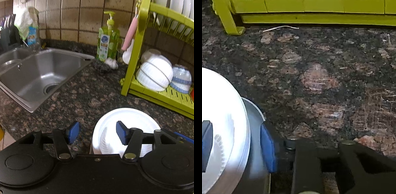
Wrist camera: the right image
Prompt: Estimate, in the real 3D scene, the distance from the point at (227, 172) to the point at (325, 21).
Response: 23.8 cm

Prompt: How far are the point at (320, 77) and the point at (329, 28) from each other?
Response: 8.4 cm

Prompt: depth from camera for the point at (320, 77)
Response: 27.5 cm

